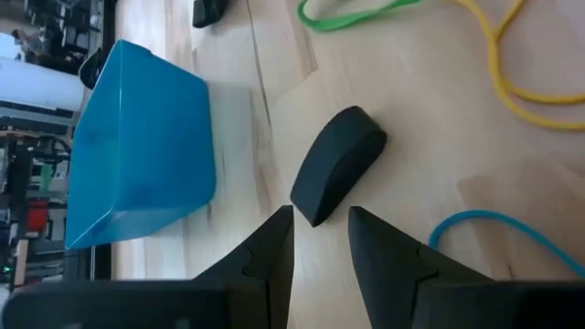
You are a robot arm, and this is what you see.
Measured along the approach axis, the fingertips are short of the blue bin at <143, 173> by 7cm.
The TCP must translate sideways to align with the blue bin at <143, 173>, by 10cm to the left.
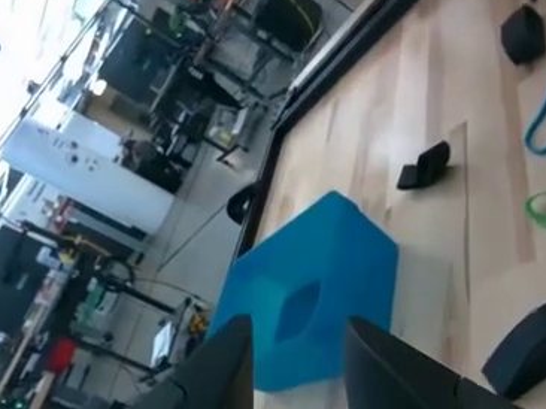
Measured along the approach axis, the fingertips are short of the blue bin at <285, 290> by 36cm.
